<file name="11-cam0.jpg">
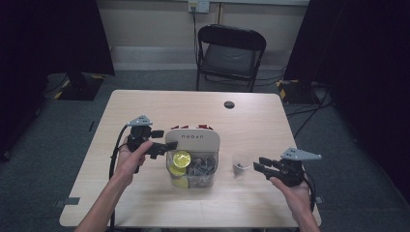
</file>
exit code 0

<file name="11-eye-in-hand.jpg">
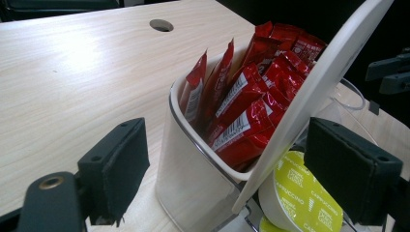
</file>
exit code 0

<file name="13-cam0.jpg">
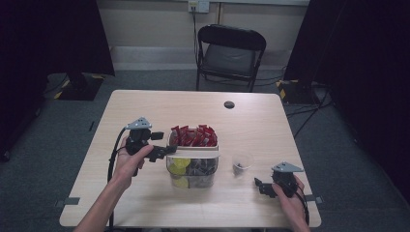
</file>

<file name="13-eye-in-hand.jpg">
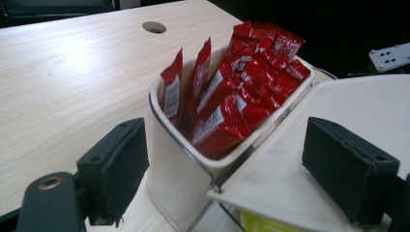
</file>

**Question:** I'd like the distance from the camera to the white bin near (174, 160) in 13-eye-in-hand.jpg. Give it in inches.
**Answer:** 5.3

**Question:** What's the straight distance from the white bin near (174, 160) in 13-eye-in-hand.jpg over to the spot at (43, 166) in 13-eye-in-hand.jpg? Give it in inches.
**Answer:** 6.6

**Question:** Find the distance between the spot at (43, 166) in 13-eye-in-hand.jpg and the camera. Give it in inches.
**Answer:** 8.4

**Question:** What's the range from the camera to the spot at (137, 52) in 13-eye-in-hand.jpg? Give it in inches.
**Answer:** 14.6

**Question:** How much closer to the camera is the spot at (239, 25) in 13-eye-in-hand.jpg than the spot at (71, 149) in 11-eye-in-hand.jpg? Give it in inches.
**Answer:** 1.9

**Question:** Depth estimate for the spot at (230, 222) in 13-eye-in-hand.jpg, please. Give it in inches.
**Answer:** 6.3

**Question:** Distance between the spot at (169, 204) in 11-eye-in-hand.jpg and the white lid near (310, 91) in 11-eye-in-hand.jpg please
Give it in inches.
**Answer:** 6.5

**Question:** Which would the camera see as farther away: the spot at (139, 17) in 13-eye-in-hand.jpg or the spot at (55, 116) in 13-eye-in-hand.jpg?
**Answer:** spot at (139, 17) in 13-eye-in-hand.jpg

